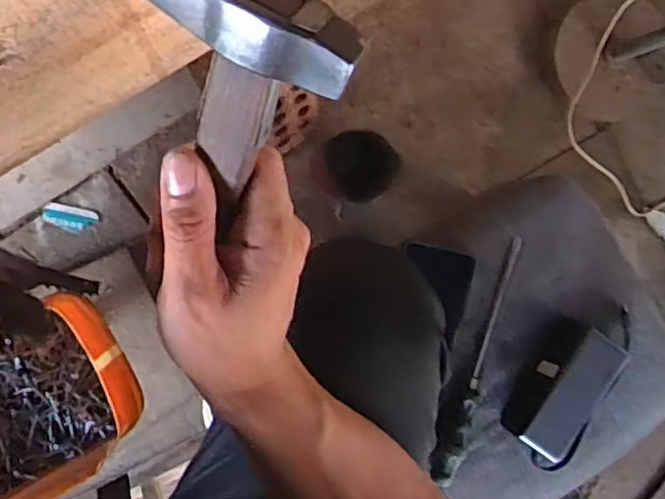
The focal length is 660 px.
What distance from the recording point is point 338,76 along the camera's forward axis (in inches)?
9.07

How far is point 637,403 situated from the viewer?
26.68 inches

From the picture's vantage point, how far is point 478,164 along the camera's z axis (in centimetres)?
86.7

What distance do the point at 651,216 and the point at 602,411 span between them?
1.159 ft

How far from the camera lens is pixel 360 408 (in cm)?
46.0

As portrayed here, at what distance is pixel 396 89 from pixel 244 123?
2.036ft

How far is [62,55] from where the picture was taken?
0.336 meters

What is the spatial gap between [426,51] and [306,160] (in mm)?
212

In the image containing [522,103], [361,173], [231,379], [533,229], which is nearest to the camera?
[231,379]

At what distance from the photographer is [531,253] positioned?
2.135 feet

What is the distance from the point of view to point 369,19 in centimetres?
82.8

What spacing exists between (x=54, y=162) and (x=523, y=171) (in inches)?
23.21

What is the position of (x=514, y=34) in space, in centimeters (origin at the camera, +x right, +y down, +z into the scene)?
(23.2, -27.4, 84.7)

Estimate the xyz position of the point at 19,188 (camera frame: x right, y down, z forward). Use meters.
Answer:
(-0.386, -0.076, 0.799)

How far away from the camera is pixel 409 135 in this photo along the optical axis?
88.1 cm

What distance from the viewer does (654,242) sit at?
0.924m

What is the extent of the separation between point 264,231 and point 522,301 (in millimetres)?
419

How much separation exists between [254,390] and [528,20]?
69.5 centimetres

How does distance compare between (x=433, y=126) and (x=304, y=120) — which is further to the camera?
(x=433, y=126)

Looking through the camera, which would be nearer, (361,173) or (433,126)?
(361,173)

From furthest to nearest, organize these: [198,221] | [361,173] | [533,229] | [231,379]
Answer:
[361,173] → [533,229] → [231,379] → [198,221]

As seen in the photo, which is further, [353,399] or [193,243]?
[353,399]

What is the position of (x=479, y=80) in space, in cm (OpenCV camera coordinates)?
(18.6, -21.4, 83.5)
